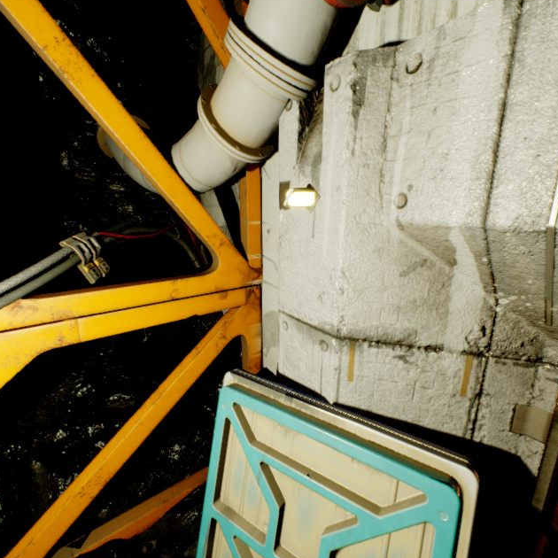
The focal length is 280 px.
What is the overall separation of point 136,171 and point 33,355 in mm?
1951

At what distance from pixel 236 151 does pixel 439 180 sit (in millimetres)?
1342

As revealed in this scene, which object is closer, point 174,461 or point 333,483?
point 333,483

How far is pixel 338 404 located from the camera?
192 centimetres

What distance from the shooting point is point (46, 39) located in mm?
1800

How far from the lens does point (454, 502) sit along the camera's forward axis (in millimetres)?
1299

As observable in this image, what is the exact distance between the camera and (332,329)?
1826 mm

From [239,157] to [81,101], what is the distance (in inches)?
47.3

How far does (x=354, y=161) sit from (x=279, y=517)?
2.18 metres

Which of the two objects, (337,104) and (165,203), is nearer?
(337,104)

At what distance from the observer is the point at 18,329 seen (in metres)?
2.02

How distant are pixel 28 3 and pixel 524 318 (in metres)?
3.40

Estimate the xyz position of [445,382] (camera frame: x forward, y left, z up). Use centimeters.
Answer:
(169, -99, -61)

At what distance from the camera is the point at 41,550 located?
2.37 metres

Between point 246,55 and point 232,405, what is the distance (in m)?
2.19

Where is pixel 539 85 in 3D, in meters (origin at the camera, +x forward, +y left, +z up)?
(1.01, -0.93, 0.69)

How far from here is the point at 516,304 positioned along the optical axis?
4.73ft

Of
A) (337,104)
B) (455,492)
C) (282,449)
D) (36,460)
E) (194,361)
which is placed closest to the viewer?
(455,492)

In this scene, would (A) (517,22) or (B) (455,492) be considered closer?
(A) (517,22)

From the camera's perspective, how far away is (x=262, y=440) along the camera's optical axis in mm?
1944

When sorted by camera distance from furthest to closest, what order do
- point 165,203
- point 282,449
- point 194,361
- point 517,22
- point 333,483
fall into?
point 165,203
point 194,361
point 282,449
point 333,483
point 517,22

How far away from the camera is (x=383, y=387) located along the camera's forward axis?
181cm

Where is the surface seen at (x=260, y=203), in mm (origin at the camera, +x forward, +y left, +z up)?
(2989, 191, 803)
